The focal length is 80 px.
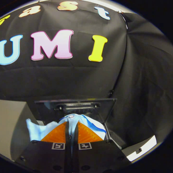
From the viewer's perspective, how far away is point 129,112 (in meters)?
0.73

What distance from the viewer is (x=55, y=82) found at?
678mm

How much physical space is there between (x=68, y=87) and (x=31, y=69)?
1.324 feet

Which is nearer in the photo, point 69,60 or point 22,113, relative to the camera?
point 22,113

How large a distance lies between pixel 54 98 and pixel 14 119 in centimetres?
61.3

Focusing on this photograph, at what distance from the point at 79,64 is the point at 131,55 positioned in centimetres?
56.4

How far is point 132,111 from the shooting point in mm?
708

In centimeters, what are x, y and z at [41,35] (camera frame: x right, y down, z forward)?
(-33.3, -47.6, 40.3)

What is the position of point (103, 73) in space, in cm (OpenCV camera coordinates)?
(18.0, -15.0, 77.5)

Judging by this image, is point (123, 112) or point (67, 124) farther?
point (123, 112)

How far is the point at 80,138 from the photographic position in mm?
78

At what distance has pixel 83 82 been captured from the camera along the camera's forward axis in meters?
0.76

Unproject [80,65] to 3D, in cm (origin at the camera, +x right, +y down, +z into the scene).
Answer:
(-5.2, -21.3, 66.0)

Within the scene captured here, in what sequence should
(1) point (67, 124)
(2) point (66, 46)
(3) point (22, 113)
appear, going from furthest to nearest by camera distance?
(2) point (66, 46) > (3) point (22, 113) > (1) point (67, 124)

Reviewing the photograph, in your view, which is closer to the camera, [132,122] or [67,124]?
[67,124]

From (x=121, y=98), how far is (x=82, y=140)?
0.86m

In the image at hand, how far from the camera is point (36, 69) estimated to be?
55.4cm

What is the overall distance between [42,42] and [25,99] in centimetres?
70.4

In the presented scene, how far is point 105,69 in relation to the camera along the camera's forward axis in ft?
2.49

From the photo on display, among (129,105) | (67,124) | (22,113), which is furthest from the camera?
(129,105)

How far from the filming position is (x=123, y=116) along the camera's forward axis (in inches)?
31.11

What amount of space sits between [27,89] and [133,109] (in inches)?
44.93

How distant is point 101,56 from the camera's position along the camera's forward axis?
26.30 inches
